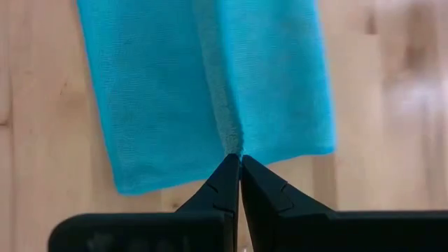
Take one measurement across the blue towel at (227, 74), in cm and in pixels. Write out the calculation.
True size ≈ 16.2 cm
Edge pixels: (96, 99), (323, 56)
Size in pixels = sqrt((323 - 96)^2 + (99 - 56)^2) = 231 px
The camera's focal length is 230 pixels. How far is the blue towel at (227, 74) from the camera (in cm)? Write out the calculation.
Distance from the camera = focal length * true size / size in pixels = 230 * 16.2 / 231 = 16.1 cm
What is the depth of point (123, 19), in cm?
14.9
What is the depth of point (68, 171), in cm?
14.8
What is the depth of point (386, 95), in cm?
18.3
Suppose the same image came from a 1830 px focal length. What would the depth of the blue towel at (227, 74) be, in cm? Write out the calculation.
Distance from the camera = focal length * true size / size in pixels = 1830 * 16.2 / 231 = 128.3 cm
